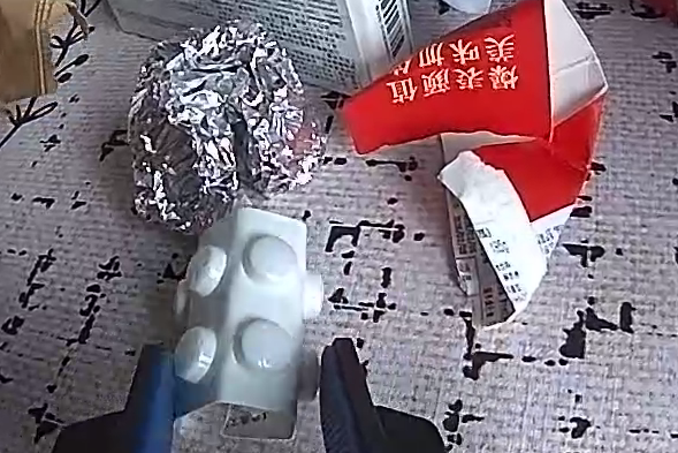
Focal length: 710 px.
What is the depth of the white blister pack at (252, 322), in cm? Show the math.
Real size ≈ 2.4 cm
Endpoints: (176, 314), (306, 328)
Size in pixels = √((306 - 176)² + (328 - 314)²) = 131 px
Depth = focal length · real size / size in pixels = 710 · 2.4 / 131 = 13.0 cm
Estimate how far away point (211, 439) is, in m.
0.135
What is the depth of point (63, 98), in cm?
22.7
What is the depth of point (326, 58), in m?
0.179
